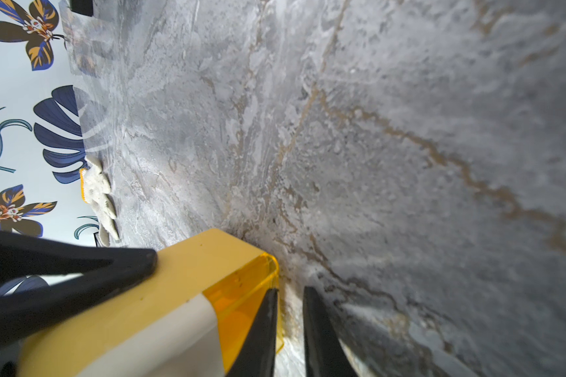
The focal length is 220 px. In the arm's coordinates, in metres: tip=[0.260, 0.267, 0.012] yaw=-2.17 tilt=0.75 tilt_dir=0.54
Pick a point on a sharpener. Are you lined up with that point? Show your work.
Sharpener: at (192, 269)
Spot straight below the gripper: (302, 294)
Offset right in the image ≈ -0.041 m
Offset up in the image ≈ 0.010 m
Image right, in the arm's axes = (cos(yaw), sin(yaw)) = (cos(-2.17), sin(-2.17)) = (-0.564, -0.826)
Image up, in the arm's axes = (-sin(yaw), cos(yaw)) = (0.826, -0.564)
Move = offset right × image right + offset up × image up = -0.041 × (-0.564, -0.826) + 0.010 × (0.826, -0.564) = (0.031, 0.028) m
Goal = tip + move = (0.260, 0.267) + (0.031, 0.028) = (0.291, 0.295) m
Distance to move = √(0.031² + 0.028²) = 0.042 m
Lined up (within 0.02 m)? 0.042 ≥ 0.02, so no
